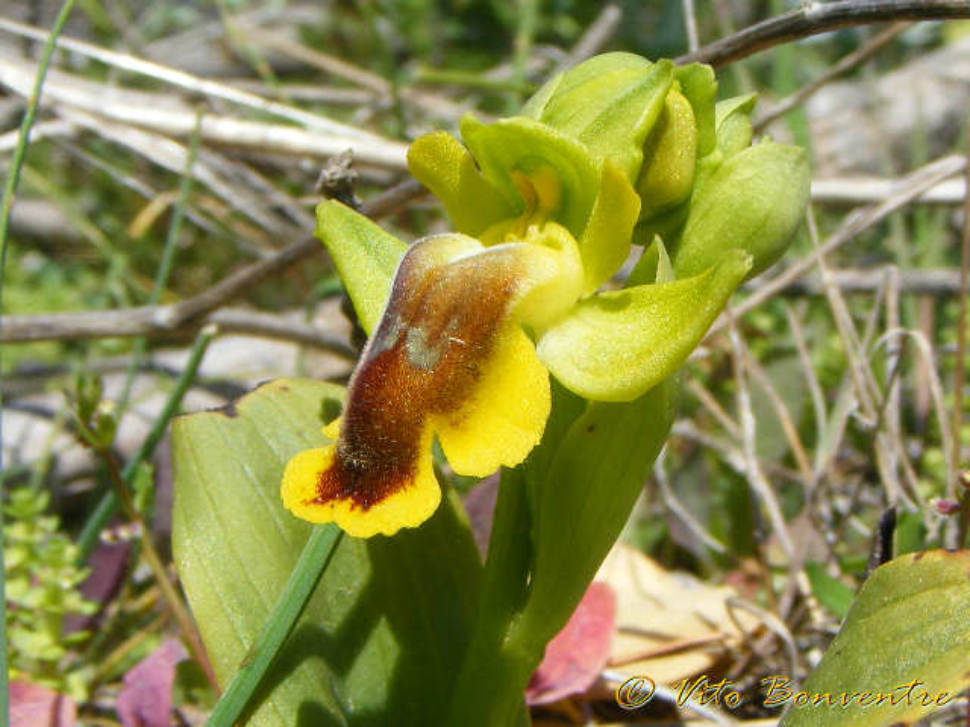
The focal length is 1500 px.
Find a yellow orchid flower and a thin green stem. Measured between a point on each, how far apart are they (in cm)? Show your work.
Yellow orchid flower: pixel (535, 282), depth ≈ 6.4 cm
Thin green stem: pixel (144, 447), depth ≈ 8.3 cm
Offset in the image plane ≈ 2.2 cm
Depth offset = 8.3 - 6.4 = 1.9 cm
Distance = sqrt(offset in the image plane^2 + depth offset^2) = sqrt(2.2^2 + 1.9^2) = 2.9 cm
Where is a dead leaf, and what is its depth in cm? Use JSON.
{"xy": [667, 618], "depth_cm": 9.1}
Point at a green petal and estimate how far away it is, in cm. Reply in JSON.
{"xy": [637, 332], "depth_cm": 6.2}
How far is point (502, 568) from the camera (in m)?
0.068
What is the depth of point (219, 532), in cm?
7.0
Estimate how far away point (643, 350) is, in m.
0.062
